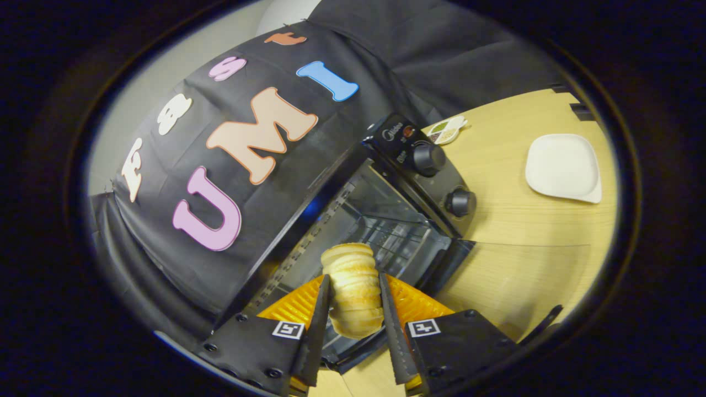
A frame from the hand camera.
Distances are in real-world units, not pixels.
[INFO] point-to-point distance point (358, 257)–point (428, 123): 998 mm
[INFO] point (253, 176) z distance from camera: 563 mm
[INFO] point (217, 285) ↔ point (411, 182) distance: 840 mm
